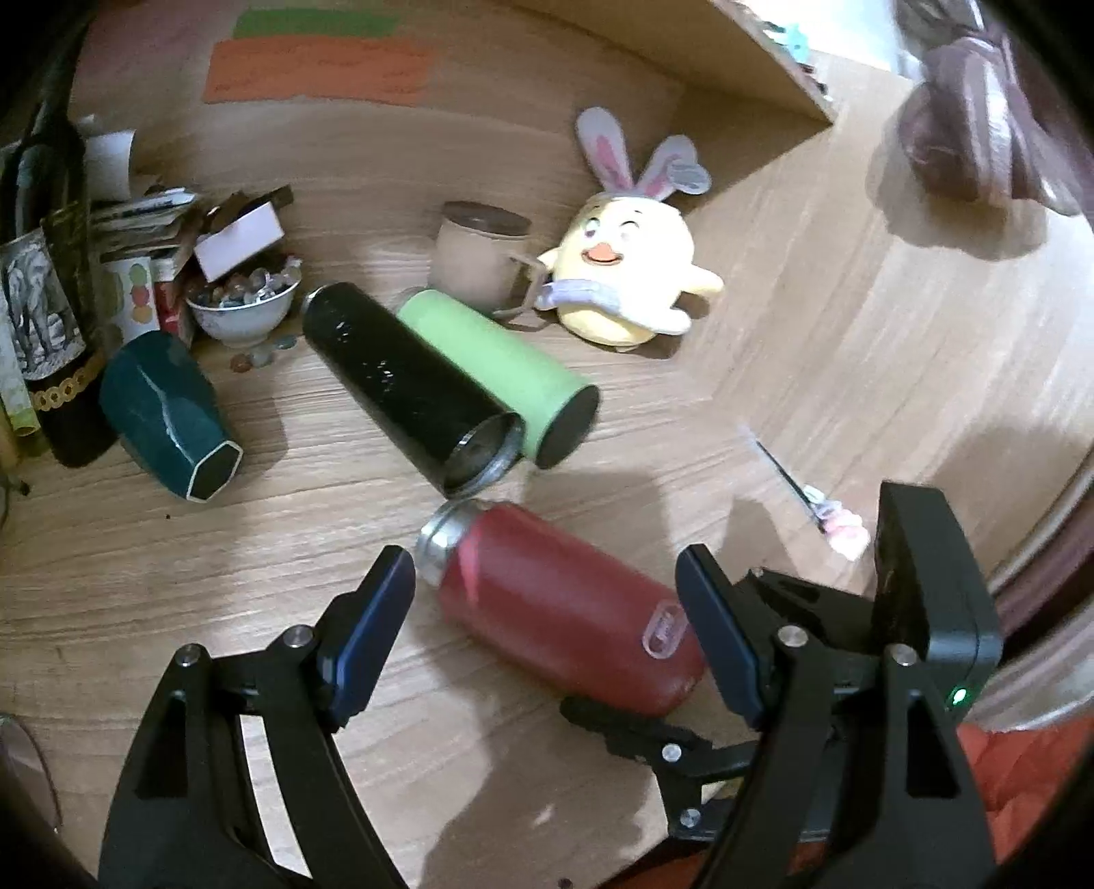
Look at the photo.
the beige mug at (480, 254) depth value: 35.6 cm
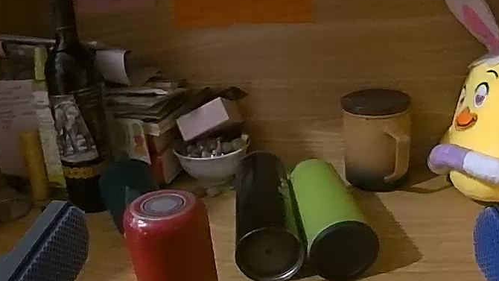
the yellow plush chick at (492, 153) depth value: 45.9 cm
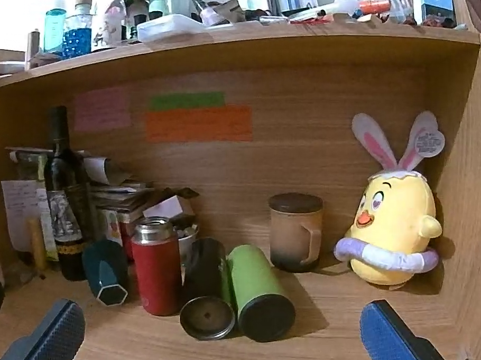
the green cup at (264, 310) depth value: 35.8 cm
